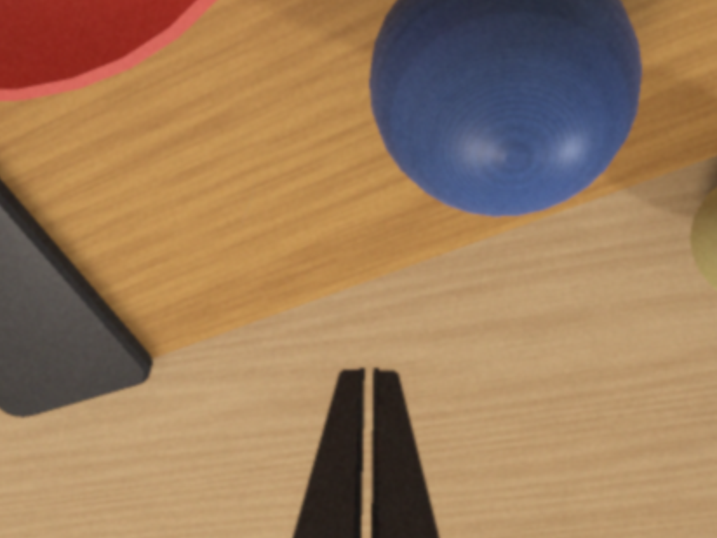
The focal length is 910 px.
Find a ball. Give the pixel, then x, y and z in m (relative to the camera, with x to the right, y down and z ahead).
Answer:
[505,82], at (0.031, -0.040, 0.195)

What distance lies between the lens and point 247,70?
26.7 cm

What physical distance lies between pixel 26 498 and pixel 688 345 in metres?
0.293

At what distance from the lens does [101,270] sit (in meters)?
0.321

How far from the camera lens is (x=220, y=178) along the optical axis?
0.293 m

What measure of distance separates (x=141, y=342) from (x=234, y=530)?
0.126 m

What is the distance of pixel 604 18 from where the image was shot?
0.201 metres

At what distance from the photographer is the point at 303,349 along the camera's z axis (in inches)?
13.50

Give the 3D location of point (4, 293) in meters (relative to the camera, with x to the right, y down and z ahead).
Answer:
(-0.123, 0.008, 0.319)

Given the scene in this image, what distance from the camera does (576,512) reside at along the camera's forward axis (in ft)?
1.327

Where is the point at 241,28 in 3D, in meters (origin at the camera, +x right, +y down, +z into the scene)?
(-0.033, -0.068, 0.258)

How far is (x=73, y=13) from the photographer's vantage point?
0.226 m

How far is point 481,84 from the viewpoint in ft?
0.644
